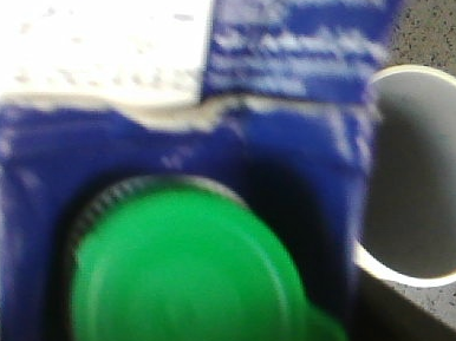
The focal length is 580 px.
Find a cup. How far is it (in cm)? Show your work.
Pixel: (437, 207)
Endpoints: (426, 286), (448, 75)
Span in the image = √((448 - 426)² + (286 - 75)²) = 212 px
True span ≈ 8.2 cm
Distance from the camera = focal length · true span / span in the image = 580 · 8.2 / 212 = 22.4 cm
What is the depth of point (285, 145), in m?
0.093
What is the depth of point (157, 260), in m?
0.080
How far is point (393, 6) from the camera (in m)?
0.092
